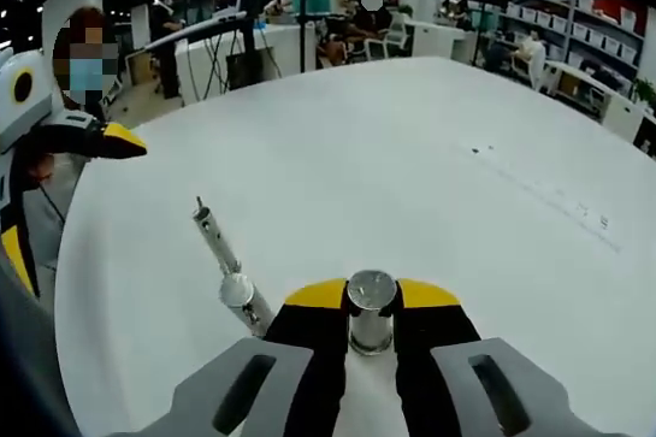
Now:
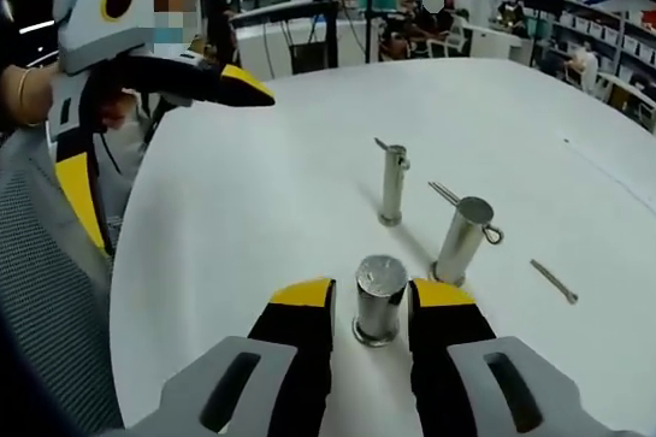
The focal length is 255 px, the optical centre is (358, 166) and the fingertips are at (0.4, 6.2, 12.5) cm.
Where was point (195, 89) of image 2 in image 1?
[88, 148]
